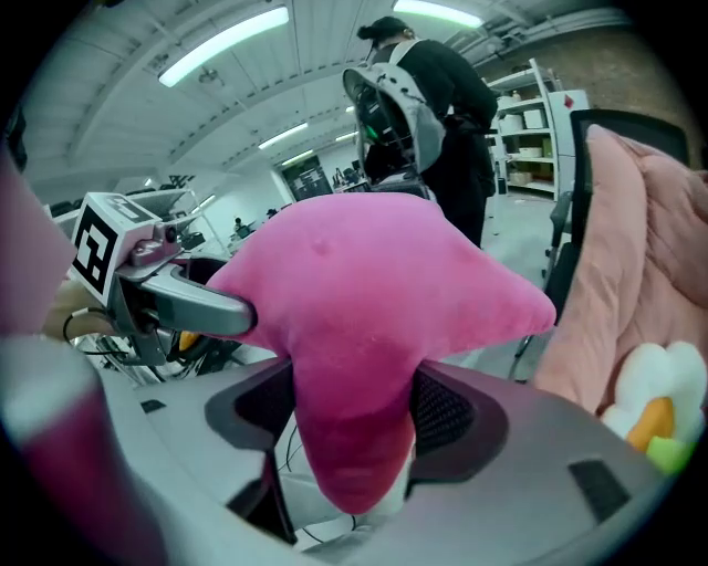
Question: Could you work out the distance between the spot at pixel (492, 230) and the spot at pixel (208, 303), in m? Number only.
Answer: 2.13

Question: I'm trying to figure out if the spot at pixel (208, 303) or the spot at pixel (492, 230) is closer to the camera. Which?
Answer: spot at pixel (208, 303)

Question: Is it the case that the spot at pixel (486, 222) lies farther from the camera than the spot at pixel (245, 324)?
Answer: yes

